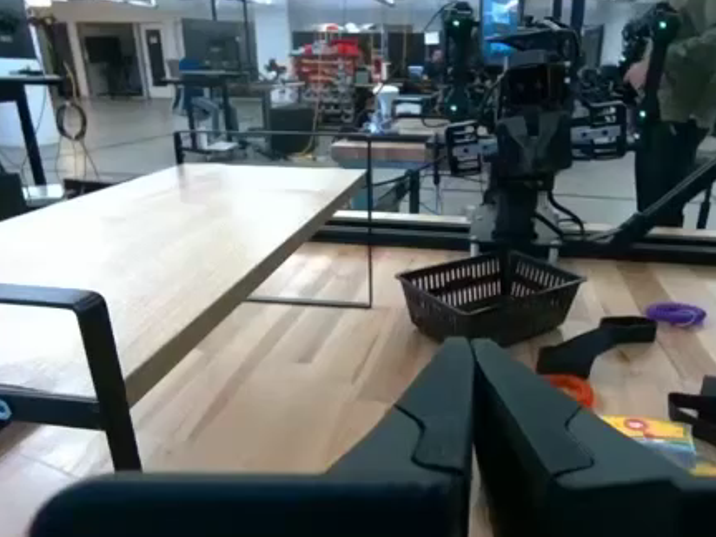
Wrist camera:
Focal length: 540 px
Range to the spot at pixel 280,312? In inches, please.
25.9 in.
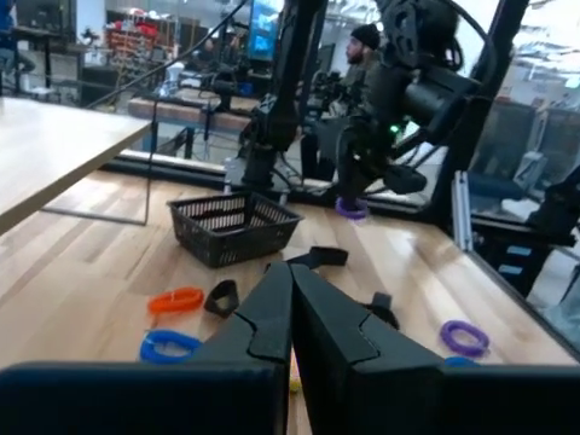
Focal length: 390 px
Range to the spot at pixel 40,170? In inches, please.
11.1 in.
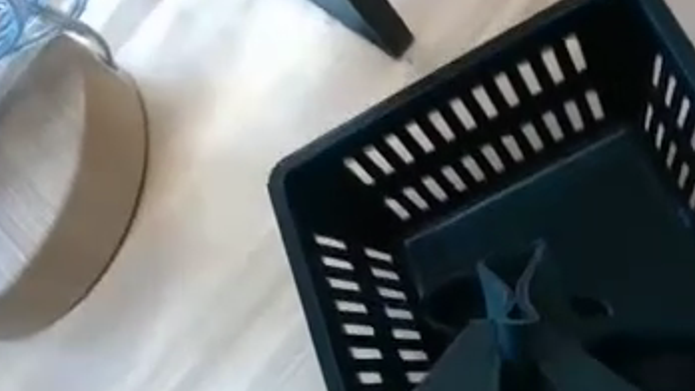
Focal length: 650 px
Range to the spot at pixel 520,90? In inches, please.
6.9 in.
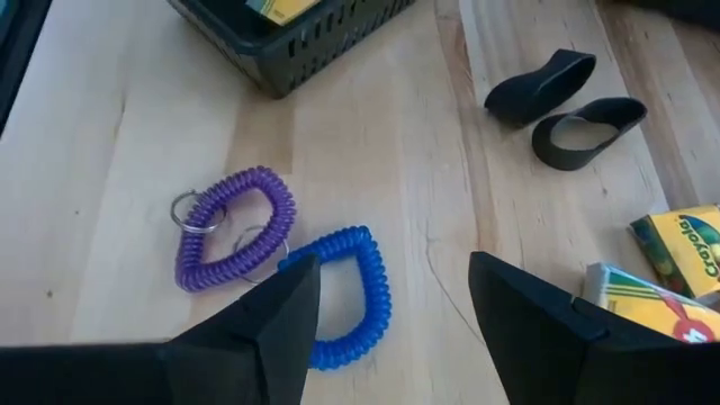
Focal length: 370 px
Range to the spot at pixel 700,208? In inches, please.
6.2 in.
